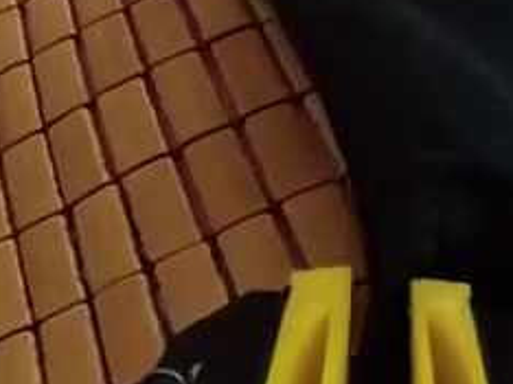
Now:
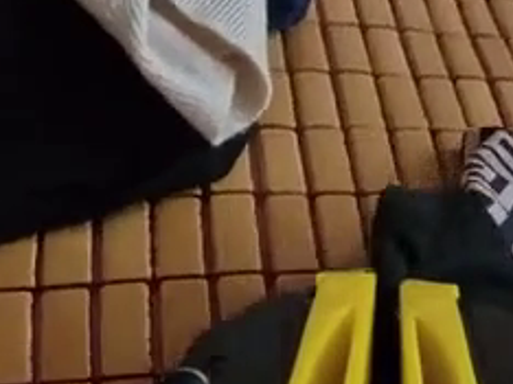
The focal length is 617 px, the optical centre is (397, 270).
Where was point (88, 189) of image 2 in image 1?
out of view
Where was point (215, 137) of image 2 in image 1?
out of view
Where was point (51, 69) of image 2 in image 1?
out of view
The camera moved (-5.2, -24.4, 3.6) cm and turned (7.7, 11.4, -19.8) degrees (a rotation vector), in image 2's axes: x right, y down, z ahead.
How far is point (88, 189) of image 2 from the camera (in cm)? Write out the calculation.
Match in image 1: out of view, so can't triangulate
Depth ≈ 24.5 cm
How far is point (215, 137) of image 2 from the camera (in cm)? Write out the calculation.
Match in image 1: out of view, so can't triangulate
Depth ≈ 25.4 cm
